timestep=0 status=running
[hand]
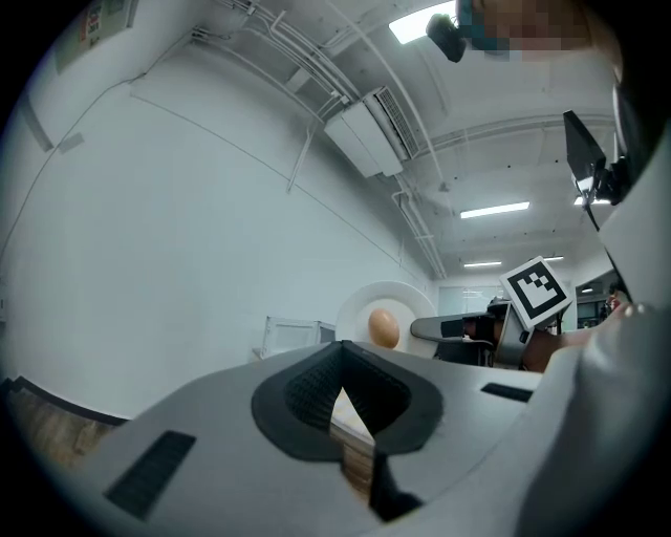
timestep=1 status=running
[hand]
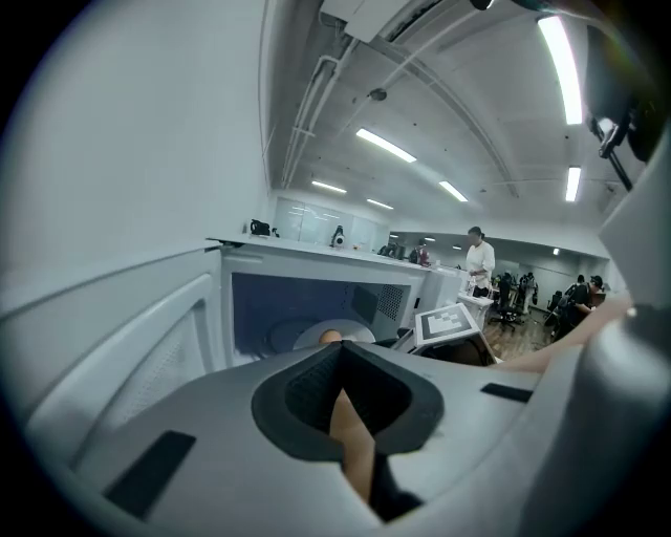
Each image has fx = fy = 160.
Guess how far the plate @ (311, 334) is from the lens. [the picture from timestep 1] 31.1 centimeters
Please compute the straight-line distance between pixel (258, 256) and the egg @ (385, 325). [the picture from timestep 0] 111.0 centimeters
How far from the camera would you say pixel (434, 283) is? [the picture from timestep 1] 26.9 centimeters
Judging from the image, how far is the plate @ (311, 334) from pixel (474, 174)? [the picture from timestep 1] 514.9 centimeters
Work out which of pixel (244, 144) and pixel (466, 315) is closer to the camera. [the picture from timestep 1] Pixel (466, 315)
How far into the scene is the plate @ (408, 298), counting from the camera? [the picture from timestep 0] 23.3 centimeters
